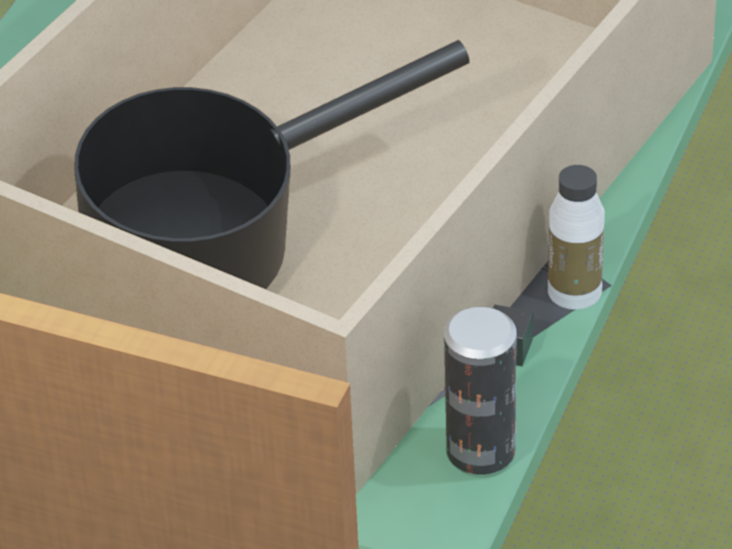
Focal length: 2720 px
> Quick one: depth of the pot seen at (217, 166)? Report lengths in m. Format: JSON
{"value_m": 2.25}
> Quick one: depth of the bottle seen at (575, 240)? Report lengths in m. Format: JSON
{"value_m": 2.14}
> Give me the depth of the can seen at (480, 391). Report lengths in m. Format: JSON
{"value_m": 2.00}
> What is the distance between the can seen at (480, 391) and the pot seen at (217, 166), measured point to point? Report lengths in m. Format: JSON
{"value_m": 0.37}
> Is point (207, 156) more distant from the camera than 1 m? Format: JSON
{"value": true}
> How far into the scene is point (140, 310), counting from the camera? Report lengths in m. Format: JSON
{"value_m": 2.05}
